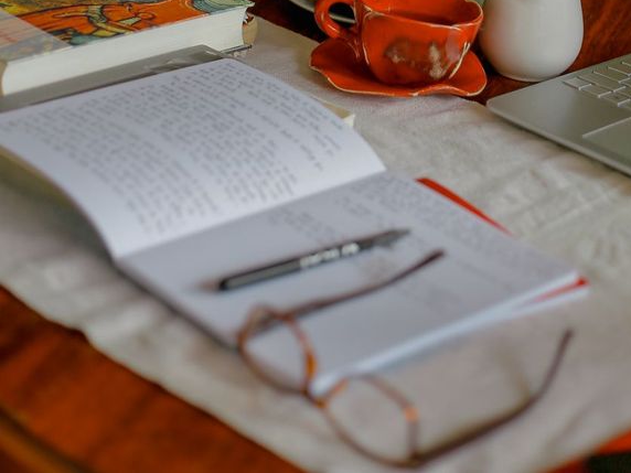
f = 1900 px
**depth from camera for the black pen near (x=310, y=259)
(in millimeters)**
1206

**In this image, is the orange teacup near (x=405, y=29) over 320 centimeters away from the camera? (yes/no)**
no

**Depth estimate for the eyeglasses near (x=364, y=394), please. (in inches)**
44.3

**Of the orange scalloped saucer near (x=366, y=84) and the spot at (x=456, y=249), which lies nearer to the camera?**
spot at (x=456, y=249)

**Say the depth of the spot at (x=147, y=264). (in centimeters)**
120.7

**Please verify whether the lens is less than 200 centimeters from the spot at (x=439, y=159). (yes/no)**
yes

